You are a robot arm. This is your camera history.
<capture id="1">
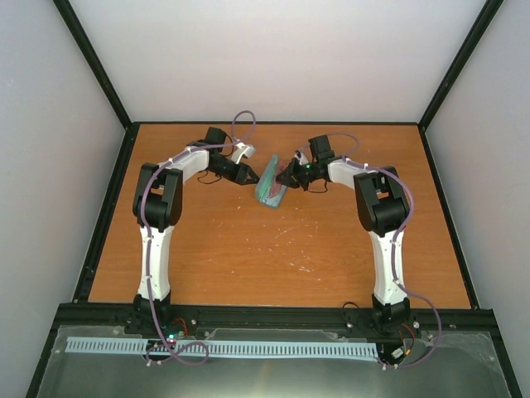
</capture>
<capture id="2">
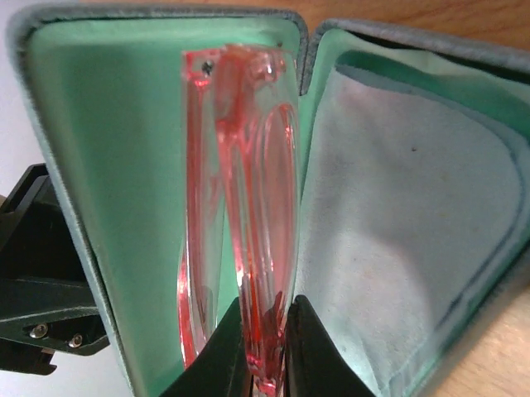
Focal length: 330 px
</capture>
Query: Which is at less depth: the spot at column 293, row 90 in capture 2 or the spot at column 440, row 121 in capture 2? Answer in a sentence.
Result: Out of the spot at column 293, row 90 in capture 2 and the spot at column 440, row 121 in capture 2, closest to the camera is the spot at column 440, row 121 in capture 2.
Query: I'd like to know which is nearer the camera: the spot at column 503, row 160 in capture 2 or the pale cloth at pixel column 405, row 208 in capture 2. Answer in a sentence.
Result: Between the spot at column 503, row 160 in capture 2 and the pale cloth at pixel column 405, row 208 in capture 2, the one closer to the camera is the spot at column 503, row 160 in capture 2.
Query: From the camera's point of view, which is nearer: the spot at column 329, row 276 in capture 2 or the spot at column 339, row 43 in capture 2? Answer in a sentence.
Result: Weighing the spot at column 329, row 276 in capture 2 against the spot at column 339, row 43 in capture 2 for camera distance, the nearer is the spot at column 339, row 43 in capture 2.
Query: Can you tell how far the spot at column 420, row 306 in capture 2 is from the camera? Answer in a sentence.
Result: By my estimate, the spot at column 420, row 306 in capture 2 is 97 mm from the camera.
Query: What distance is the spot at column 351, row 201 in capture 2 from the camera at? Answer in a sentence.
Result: The range from the camera to the spot at column 351, row 201 in capture 2 is 111 mm.
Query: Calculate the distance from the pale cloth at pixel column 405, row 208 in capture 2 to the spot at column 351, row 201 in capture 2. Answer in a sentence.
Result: The Euclidean distance from the pale cloth at pixel column 405, row 208 in capture 2 to the spot at column 351, row 201 in capture 2 measures 21 mm.
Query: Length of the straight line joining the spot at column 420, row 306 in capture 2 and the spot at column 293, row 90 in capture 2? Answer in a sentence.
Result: The distance from the spot at column 420, row 306 in capture 2 to the spot at column 293, row 90 in capture 2 is 77 mm.
